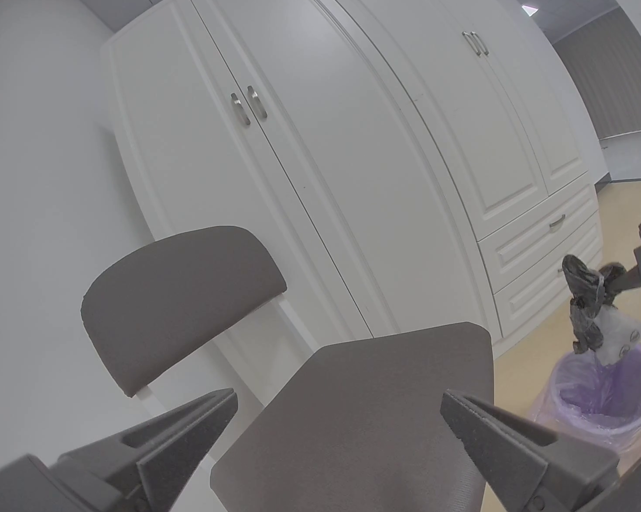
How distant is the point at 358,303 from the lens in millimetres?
577

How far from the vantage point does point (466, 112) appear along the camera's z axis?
54.2cm

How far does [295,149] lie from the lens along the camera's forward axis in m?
0.543

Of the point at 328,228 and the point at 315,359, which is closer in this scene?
the point at 315,359

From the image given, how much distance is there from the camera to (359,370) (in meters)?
0.338

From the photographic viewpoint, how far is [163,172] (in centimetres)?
53.6

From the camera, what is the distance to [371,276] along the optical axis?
57.3cm

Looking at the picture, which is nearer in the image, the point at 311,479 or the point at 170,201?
the point at 311,479

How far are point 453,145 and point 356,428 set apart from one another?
2.305 feet

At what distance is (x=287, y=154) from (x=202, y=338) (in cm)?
45.2

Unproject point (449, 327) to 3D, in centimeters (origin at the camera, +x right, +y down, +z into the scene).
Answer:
(20.6, 11.2, 31.7)

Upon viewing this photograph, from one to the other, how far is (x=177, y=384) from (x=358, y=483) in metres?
0.670

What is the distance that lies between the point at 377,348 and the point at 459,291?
14.81 inches

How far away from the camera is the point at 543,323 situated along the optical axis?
0.602m

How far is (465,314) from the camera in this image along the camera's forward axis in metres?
0.589

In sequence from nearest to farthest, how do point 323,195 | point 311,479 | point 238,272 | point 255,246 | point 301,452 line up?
1. point 311,479
2. point 301,452
3. point 238,272
4. point 255,246
5. point 323,195

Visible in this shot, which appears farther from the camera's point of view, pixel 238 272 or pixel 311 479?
pixel 238 272

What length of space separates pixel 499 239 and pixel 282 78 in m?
0.768

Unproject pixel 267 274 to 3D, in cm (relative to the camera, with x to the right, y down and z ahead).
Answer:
(-11.6, 3.9, 49.0)

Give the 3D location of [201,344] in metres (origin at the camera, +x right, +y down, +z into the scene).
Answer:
(-0.211, 0.150, 0.355)

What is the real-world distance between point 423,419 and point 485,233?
23.30 inches

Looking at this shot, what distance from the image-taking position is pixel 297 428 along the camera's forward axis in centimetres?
27.0

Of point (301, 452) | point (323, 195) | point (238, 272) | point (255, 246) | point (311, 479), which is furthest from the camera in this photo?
point (323, 195)
